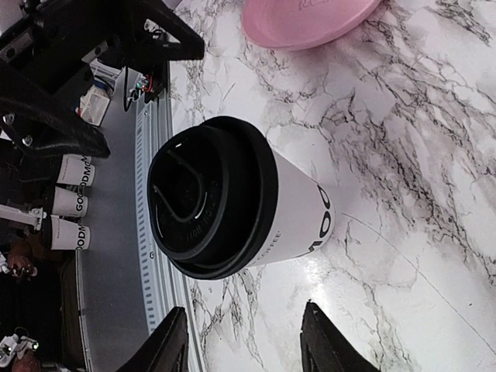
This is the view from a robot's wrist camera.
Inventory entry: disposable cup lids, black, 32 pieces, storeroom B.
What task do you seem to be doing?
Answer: Probably reaching for a lidded paper cup.
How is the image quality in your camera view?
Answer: The picture is fairly clear on the tabletop, but the left side is dark and cluttered.
need to line up on the takeout coffee cup at 298,206, how much each way
Reply in plain English.
Answer: To face the takeout coffee cup at 298,206 head-on, the hand should translate 3.0 cm right and 1.4 cm up.
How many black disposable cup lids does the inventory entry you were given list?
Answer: The entry lists 32 pieces.
Q: in the gripper frame, how should the end effector translate to align with the pink plate at 310,20? Reply in plain English.
Answer: The in-plane displacement between the gripper axis and the pink plate at 310,20 amounts to 7.7 cm right and 14.1 cm up.
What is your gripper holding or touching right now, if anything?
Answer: Nothing, as far as I can see.
